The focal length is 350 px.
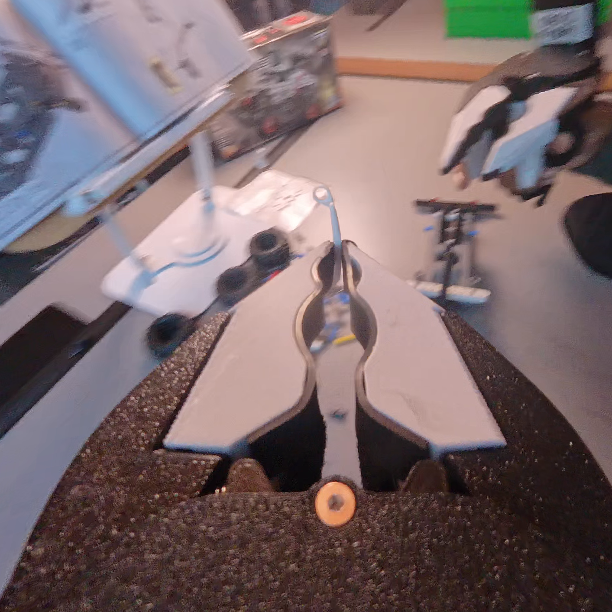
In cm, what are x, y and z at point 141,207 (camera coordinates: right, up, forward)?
(-25.5, 16.3, 57.9)

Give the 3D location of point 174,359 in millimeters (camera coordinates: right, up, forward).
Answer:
(-30, -12, 87)

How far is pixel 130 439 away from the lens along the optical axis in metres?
0.071

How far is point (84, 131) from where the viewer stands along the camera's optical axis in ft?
0.978

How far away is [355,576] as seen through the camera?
0.047 meters

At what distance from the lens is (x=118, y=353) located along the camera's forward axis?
1.375 feet

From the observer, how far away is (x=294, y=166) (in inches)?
22.12

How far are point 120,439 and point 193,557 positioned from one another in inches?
1.15

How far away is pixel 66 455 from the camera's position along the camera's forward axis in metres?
0.363

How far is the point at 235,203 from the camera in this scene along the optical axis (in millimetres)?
520

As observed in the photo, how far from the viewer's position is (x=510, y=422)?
6.6 centimetres

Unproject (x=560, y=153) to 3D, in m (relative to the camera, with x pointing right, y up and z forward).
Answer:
(0.202, 0.122, 0.245)

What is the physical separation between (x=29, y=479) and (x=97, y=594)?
0.396m

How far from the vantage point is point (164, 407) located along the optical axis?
0.076 m

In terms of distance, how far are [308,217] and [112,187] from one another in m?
0.239
